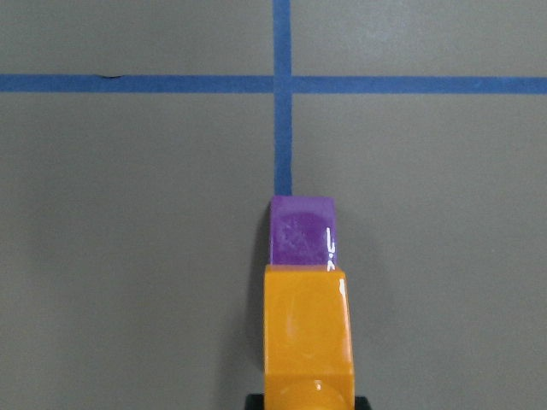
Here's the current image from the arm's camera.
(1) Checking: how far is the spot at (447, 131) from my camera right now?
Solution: Somewhere near 0.219 meters.
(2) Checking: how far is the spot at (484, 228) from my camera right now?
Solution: Somewhere near 0.215 meters.
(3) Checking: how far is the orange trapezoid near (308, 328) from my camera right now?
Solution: Somewhere near 0.144 meters.
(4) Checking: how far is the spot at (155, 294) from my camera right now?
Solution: Somewhere near 0.209 meters.
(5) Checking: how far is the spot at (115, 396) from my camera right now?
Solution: Somewhere near 0.205 meters.
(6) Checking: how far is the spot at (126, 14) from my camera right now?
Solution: Somewhere near 0.219 meters.
